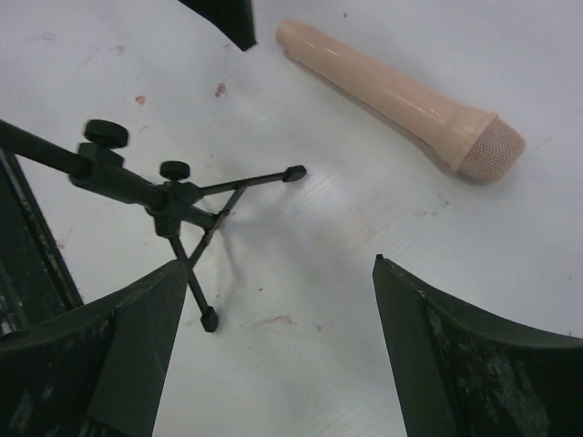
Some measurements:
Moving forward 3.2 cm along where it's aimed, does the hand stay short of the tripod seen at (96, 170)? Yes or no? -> yes
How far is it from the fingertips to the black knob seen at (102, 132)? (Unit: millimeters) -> approximately 116 mm
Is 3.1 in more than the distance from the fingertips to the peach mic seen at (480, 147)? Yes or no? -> no
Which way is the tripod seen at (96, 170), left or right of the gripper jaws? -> left
